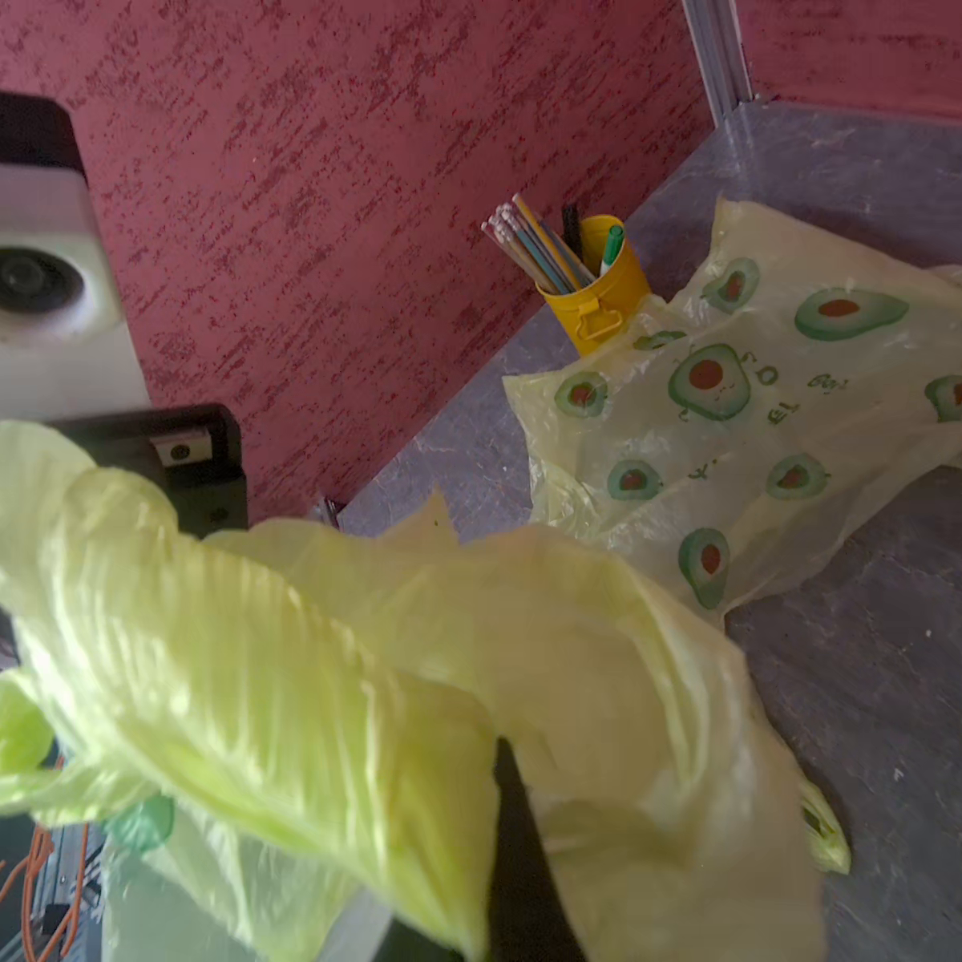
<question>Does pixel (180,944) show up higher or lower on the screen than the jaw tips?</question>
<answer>In the frame, pixel (180,944) appears lower than the jaw tips.</answer>
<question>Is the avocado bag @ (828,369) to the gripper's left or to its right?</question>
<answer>Right for the avocado bag @ (828,369).</answer>
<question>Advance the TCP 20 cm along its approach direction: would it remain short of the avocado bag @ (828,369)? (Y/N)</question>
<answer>Y</answer>
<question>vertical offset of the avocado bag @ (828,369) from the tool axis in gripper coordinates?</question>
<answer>Go 3.1 cm down.</answer>
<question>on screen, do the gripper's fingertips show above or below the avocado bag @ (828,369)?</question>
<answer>In the photo, the gripper's fingertips are below the avocado bag @ (828,369).</answer>
